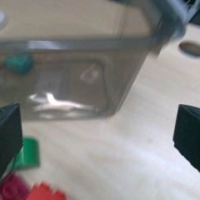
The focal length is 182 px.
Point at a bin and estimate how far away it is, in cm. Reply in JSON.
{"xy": [50, 78], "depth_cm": 16.3}
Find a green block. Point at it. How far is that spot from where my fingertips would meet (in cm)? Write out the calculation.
Where the fingertips would meet: pixel (95, 110), depth ≈ 11.2 cm
Green block: pixel (28, 152), depth ≈ 19.4 cm
Forward = object depth - fingertip depth = 19.4 - 11.2 = 8.2 cm
Right of the fingertips ≈ -6.5 cm
Down from the fingertips ≈ 5.0 cm
Straight-line distance = sqrt(forward^2 + right^2 + down^2) = sqrt(8.2^2 + (-6.5)^2 + 5.0^2) = 11.6 cm
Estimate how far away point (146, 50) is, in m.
0.128
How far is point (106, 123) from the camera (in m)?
0.235
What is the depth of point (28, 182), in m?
0.191
